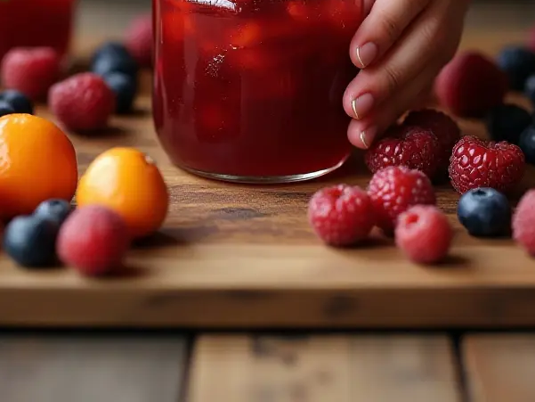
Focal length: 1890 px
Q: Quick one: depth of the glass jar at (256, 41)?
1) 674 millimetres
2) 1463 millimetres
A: 1) 674 millimetres
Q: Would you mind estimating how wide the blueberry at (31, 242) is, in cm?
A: 1.7 centimetres
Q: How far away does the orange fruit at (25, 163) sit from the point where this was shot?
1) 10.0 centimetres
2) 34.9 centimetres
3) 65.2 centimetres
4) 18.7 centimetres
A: 3) 65.2 centimetres
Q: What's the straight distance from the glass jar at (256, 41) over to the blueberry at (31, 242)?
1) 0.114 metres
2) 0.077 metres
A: 1) 0.114 metres
